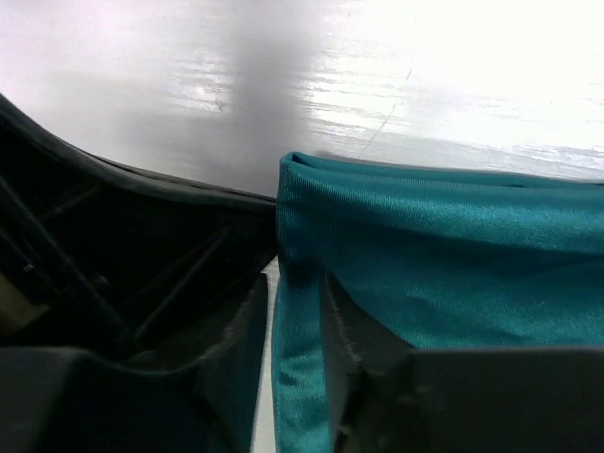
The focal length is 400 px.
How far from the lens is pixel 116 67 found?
0.178m

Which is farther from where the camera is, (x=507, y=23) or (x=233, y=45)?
(x=233, y=45)

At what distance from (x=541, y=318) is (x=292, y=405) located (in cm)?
11.4

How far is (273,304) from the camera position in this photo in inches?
7.07

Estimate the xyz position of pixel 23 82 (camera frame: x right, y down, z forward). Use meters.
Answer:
(-0.137, -0.071, 0.194)

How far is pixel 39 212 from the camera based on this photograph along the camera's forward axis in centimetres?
8.4

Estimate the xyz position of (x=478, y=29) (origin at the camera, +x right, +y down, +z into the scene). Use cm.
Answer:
(6.0, -6.7, 13.4)

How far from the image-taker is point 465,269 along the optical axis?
0.143 meters

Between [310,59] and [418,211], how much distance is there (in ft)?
0.235

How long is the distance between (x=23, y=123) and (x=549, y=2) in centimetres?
15.3

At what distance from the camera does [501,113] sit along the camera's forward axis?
0.454 ft

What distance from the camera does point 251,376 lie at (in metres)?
0.109

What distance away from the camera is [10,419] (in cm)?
3.1

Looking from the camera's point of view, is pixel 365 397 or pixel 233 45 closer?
pixel 365 397

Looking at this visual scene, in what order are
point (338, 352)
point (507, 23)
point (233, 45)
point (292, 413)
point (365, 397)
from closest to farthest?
point (365, 397), point (338, 352), point (507, 23), point (233, 45), point (292, 413)

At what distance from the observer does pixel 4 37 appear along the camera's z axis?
191 mm

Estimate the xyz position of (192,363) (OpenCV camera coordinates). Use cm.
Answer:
(-1.9, 2.4, 6.7)

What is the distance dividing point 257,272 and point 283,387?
0.229 ft

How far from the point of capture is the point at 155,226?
11.2 centimetres

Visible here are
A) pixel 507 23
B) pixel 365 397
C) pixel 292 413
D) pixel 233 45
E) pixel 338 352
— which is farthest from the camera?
pixel 292 413

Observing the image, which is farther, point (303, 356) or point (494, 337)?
point (303, 356)

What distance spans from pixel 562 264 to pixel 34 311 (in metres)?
0.153

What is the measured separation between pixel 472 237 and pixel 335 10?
0.315ft
